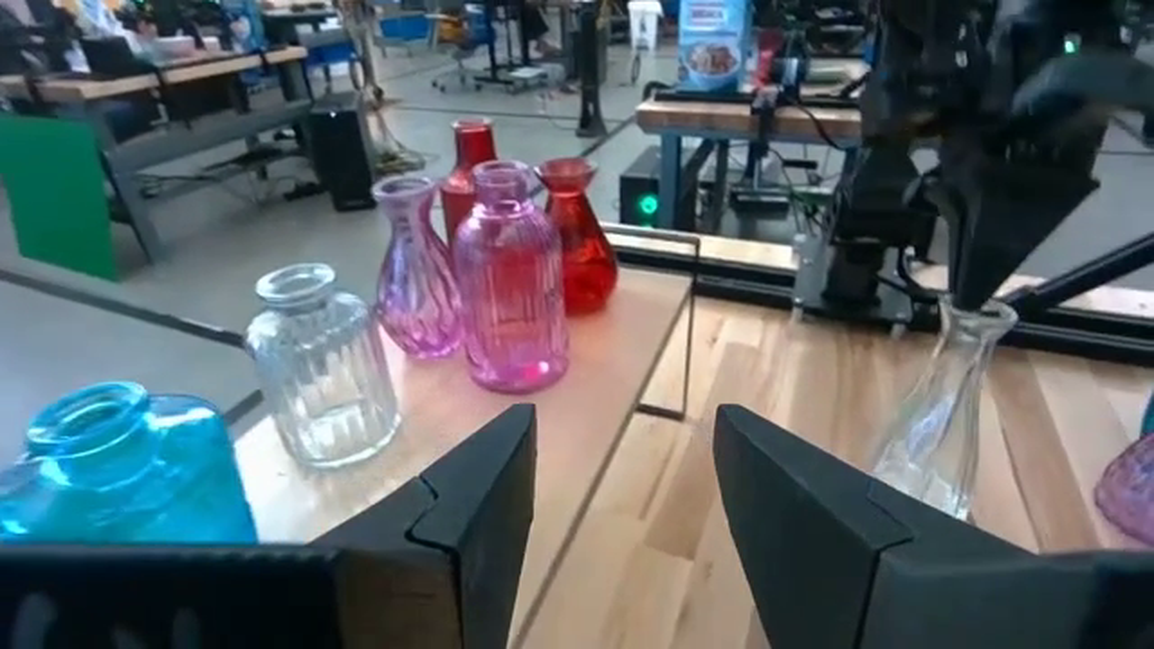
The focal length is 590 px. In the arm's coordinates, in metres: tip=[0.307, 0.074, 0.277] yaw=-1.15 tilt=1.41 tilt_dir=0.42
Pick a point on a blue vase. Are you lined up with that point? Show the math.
Blue vase: at (127, 476)
Spot straight below the gripper: below the image
Offset right in the image ~ -0.160 m
Offset up in the image ~ 0.054 m
Image right, in the arm's axes = (cos(yaw), sin(yaw)) = (cos(-1.15), sin(-1.15)) = (0.408, -0.913)
Image up, in the arm's axes = (-sin(yaw), cos(yaw)) = (0.913, 0.408)
Move = offset right * image right + offset up * image up = -0.160 * (0.408, -0.913) + 0.054 * (0.913, 0.408) = (-0.016, 0.168) m
Goal = tip + move = (0.307, 0.074) + (-0.016, 0.168) = (0.291, 0.242) m
Distance to move = sqrt((-0.016)**2 + 0.168**2) = 0.169 m
Lined up (within 0.02 m)? 0.169 >= 0.02, so no
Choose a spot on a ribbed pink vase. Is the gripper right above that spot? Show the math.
Ribbed pink vase: at (419, 298)
Spot straight below the gripper: below the image
Offset right in the image ~ -0.111 m
Offset up in the image ~ 0.229 m
Image right, in the arm's axes = (cos(yaw), sin(yaw)) = (cos(-1.15), sin(-1.15)) = (0.408, -0.913)
Image up, in the arm's axes = (-sin(yaw), cos(yaw)) = (0.913, 0.408)
Move = offset right * image right + offset up * image up = -0.111 * (0.408, -0.913) + 0.229 * (0.913, 0.408) = (0.164, 0.195) m
Goal = tip + move = (0.307, 0.074) + (0.164, 0.195) = (0.471, 0.269) m
Distance to move = sqrt(0.164**2 + 0.195**2) = 0.255 m
Lined up (within 0.02 m)? 0.255 >= 0.02, so no
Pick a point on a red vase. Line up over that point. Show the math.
Red vase: at (567, 172)
Spot straight below the gripper: below the image
Offset right in the image ~ -0.021 m
Offset up in the image ~ 0.304 m
Image right, in the arm's axes = (cos(yaw), sin(yaw)) = (cos(-1.15), sin(-1.15)) = (0.408, -0.913)
Image up, in the arm's axes = (-sin(yaw), cos(yaw)) = (0.913, 0.408)
Move = offset right * image right + offset up * image up = -0.021 * (0.408, -0.913) + 0.304 * (0.913, 0.408) = (0.269, 0.143) m
Goal = tip + move = (0.307, 0.074) + (0.269, 0.143) = (0.576, 0.217) m
Distance to move = sqrt(0.269**2 + 0.143**2) = 0.305 m
Lined up to begin with (within 0.02 m)? 0.305 >= 0.02, so no
